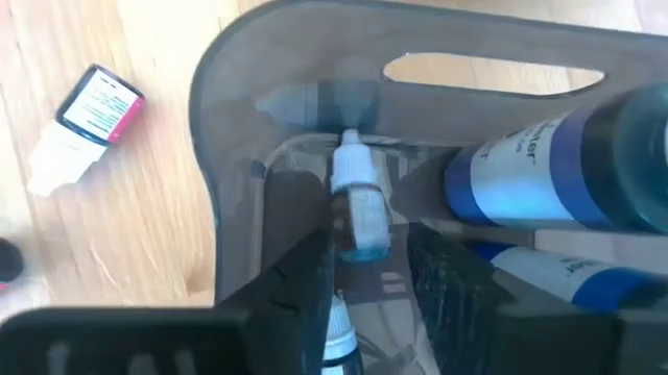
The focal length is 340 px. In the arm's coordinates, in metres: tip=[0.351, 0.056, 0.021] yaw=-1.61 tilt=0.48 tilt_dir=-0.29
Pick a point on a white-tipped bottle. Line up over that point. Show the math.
White-tipped bottle: pixel (341, 358)
Spot straight below the gripper: (348, 239)
Error right in the picture: about -0.005 m
Error up in the picture: about -0.040 m
Picture right, in the arm's axes = (cos(yaw), sin(yaw)) = (cos(-1.61), sin(-1.61)) = (-0.039, -0.999)
Picture up, in the arm's axes = (-sin(yaw), cos(yaw)) = (0.999, -0.039)
Move = error right * picture right + error up * picture up = -0.005 * (-0.039, -0.999) + (-0.040) * (0.999, -0.039) = (-0.040, 0.007) m
Target = tip + move = (0.351, 0.056) + (-0.040, 0.007) = (0.311, 0.063) m
Distance to move = sqrt((-0.040)^2 + 0.007^2) = 0.041 m
Lined up to begin with (within 0.02 m)? 0.041 >= 0.02, so no
